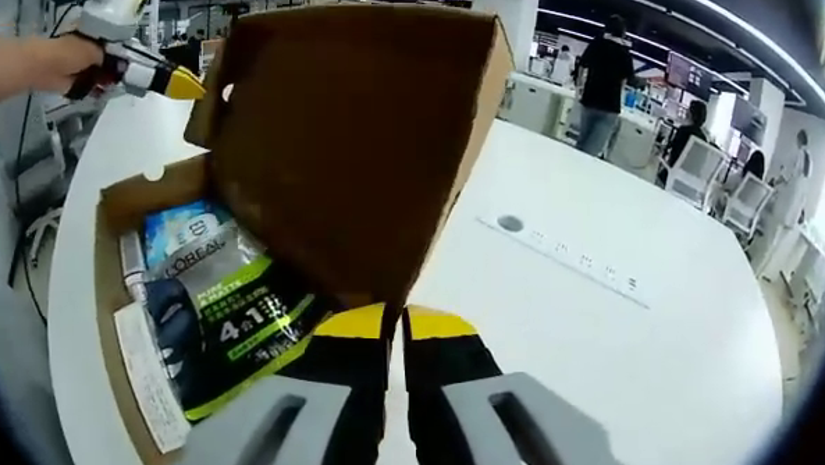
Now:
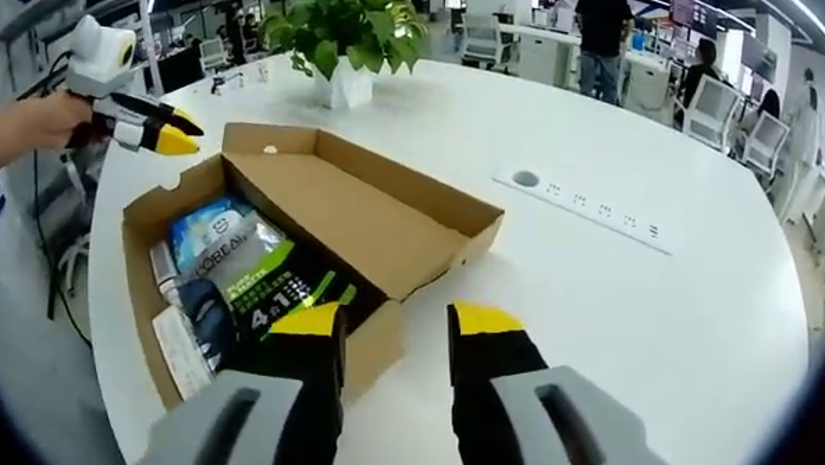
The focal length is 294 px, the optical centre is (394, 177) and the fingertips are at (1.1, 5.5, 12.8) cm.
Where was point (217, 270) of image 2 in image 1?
[189, 273]
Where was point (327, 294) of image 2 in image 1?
[304, 317]
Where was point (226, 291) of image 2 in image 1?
[196, 297]
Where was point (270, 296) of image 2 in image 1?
[243, 310]
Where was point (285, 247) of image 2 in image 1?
[263, 261]
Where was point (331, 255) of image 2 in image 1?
[313, 276]
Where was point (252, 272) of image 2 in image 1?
[226, 281]
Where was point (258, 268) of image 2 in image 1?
[232, 278]
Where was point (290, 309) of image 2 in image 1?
[262, 327]
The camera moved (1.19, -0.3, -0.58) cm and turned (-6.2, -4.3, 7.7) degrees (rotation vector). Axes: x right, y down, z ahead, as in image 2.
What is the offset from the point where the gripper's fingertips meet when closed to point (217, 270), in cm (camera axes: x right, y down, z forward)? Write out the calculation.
In image 1: (189, 273)
Lens distortion: too large to triangulate
Depth: about 21.6 cm
Right of the camera: about -15.6 cm
Down from the camera: about 8.2 cm
From the fingertips = (right, down, depth) - fingertips = (-15.6, 8.2, 21.6) - (1.1, 5.5, 12.8) = (-16.7, 2.7, 8.8) cm
Is that point where the fingertips would close? no
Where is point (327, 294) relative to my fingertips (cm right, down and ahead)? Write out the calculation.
In image 1: (304, 317)
Lens distortion: too large to triangulate
Depth: about 17.9 cm
Right of the camera: about -4.4 cm
Down from the camera: about 7.7 cm
From the fingertips = (right, down, depth) - fingertips = (-4.4, 7.7, 17.9) - (1.1, 5.5, 12.8) = (-5.5, 2.2, 5.1) cm
Is that point where the fingertips would close? no
